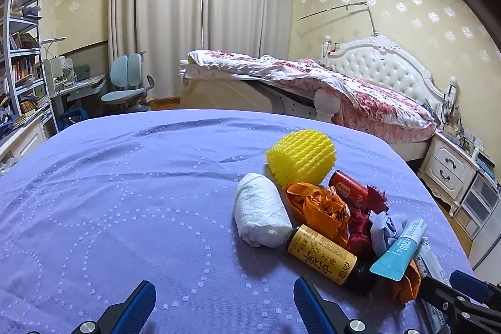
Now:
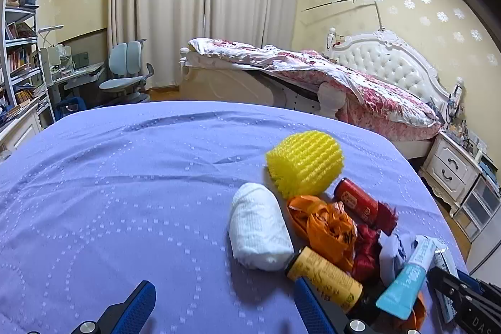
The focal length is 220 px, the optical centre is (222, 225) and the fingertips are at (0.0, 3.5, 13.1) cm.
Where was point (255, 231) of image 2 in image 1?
[257, 209]
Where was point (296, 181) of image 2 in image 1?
[293, 172]
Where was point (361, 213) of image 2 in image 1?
[354, 201]
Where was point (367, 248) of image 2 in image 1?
[360, 227]
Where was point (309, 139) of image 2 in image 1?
[304, 136]
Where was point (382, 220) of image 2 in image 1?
[372, 203]
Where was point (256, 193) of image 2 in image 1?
[257, 180]
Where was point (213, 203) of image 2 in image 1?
[220, 195]
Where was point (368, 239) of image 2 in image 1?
[361, 220]
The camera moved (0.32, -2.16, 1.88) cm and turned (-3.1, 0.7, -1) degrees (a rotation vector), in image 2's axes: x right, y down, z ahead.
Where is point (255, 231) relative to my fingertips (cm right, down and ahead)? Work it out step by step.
In image 1: (257, 209)
Lens distortion: small
With the camera's turn undone = (257, 209) rotated by (3.1, -0.7, 1) degrees = (255, 198)
Shift in y = 198 − 231 = -33 px
Pixels from centre = 198 − 225 = -27 px
Depth = (focal length × move down − pixels from centre × move ahead) ÷ shift = (220 × (-2.16) − (-27) × 1.88) ÷ (-33) = (-475.2 − (-50.76)) ÷ (-33) = -424.44 ÷ (-33) = 12.9 cm
Right of the camera = (x − centre x) × depth ÷ focal length = (255 − 222) × 12.9 ÷ 220 = 1.9 cm
Down from the camera = (y − centre y) × depth ÷ focal length = (231 − 225) × 12.9 ÷ 220 = 0.4 cm
Offset = (right, down, depth) − fingertips = (1.9, 0.4, 12.9) − (0.0, 3.5, 13.1) = (1.9, -3.1, -0.2) cm
Between the fingers? no
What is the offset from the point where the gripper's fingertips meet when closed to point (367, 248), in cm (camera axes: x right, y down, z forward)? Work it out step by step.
In image 1: (360, 227)
Lens distortion: too large to triangulate
Depth ≈ 13.7 cm
Right of the camera ≈ 10.8 cm
Down from the camera ≈ 1.7 cm
Offset = (right, down, depth) − fingertips = (10.8, 1.7, 13.7) − (0.0, 3.5, 13.1) = (10.8, -1.8, 0.6) cm
Between the fingers? no
